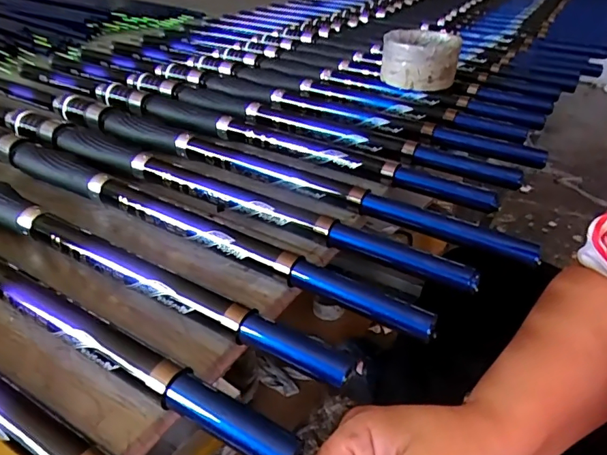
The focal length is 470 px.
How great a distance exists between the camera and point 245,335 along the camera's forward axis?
22.9cm

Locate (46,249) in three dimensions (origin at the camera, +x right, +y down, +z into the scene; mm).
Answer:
(-166, 14, 297)

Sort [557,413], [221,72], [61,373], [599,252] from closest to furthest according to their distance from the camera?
[61,373]
[557,413]
[599,252]
[221,72]

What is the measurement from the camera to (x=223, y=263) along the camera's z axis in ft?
0.950

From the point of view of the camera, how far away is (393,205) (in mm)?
327

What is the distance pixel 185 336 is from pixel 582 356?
239 millimetres

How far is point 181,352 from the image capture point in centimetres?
23.4

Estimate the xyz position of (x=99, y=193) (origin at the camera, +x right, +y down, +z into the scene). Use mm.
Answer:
(-150, -25, 340)

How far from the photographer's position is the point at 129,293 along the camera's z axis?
264mm

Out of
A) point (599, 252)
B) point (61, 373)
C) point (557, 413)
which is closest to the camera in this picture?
point (61, 373)

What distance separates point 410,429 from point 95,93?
470mm

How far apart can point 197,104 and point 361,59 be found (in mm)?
272

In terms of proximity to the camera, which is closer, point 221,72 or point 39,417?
point 39,417

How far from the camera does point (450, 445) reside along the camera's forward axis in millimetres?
220

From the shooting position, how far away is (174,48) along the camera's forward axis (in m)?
0.685

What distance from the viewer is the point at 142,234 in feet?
1.043

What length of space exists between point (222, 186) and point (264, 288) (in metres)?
0.098

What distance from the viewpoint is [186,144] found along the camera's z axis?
40.0 centimetres

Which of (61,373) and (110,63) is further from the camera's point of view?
(110,63)

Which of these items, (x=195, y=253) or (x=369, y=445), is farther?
(x=195, y=253)

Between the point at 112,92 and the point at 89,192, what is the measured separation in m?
0.209

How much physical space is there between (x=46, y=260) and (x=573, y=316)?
345 mm

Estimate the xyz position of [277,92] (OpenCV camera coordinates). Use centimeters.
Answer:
(-2.8, -14.4, 50.0)
